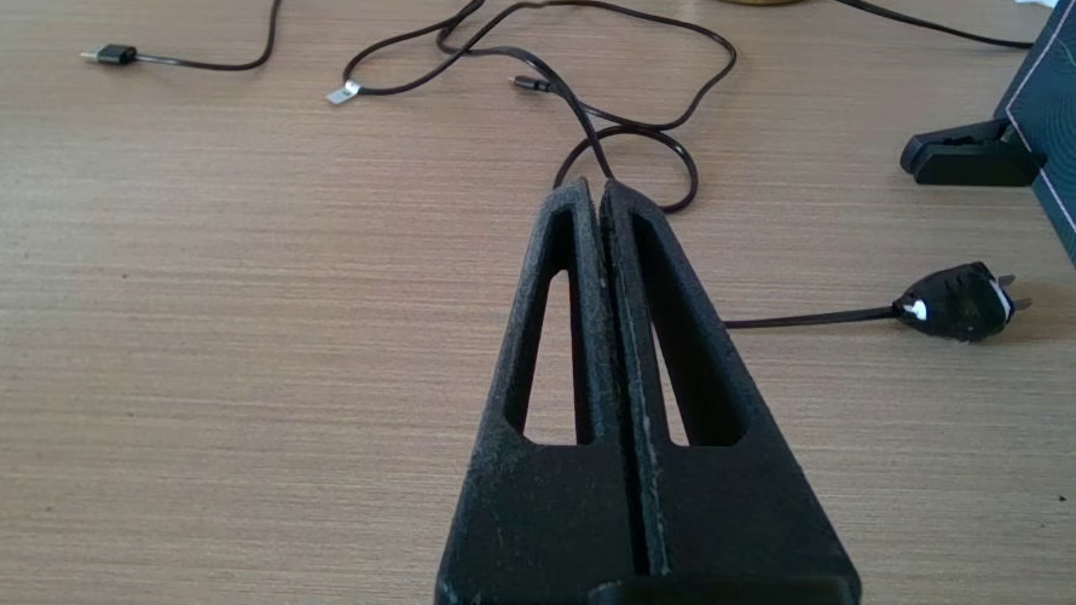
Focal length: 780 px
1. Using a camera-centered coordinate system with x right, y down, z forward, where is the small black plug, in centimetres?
18.5, 3.2, 34.1
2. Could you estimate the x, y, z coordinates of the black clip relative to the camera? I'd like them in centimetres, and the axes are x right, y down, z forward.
23.0, -3.9, 40.4
